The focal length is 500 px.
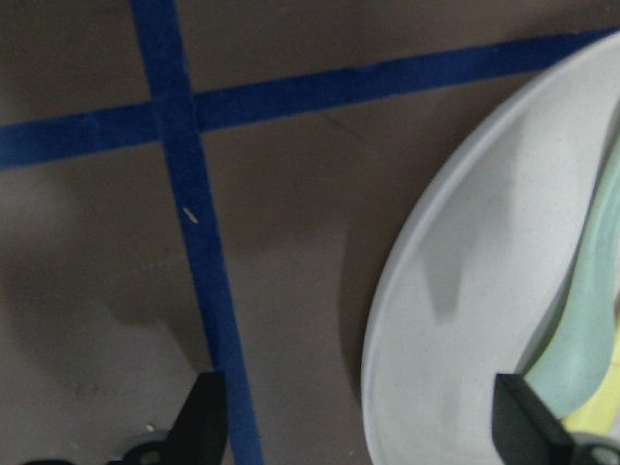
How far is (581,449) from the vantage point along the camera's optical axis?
10.9 cm

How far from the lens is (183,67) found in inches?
5.13

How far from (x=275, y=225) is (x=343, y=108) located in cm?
4.1

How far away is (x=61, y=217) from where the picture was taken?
0.440 feet

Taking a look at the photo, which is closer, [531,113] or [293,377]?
[531,113]

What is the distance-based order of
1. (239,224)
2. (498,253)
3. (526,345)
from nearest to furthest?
(239,224) < (498,253) < (526,345)

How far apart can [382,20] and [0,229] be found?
0.119 metres

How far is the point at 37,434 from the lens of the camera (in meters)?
0.155

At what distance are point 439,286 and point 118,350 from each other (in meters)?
0.108

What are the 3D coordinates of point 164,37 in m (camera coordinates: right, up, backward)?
(-0.037, 0.049, -0.126)

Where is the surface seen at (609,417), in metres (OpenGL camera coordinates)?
(0.135, -0.083, -0.226)

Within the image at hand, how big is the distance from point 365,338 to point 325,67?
9.4 centimetres

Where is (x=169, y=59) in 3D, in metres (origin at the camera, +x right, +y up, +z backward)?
(-0.036, 0.044, -0.128)

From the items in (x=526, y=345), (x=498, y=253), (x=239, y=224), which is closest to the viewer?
(x=239, y=224)

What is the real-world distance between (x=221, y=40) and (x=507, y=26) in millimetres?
91

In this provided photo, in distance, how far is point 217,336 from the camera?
0.164 m

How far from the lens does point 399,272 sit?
0.546 feet

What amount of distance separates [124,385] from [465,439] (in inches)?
5.46

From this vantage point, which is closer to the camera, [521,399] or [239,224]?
[521,399]

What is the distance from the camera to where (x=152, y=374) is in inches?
6.35

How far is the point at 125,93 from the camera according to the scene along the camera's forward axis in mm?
128

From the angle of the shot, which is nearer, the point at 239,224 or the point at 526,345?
the point at 239,224

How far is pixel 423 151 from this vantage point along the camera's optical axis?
16.6 centimetres
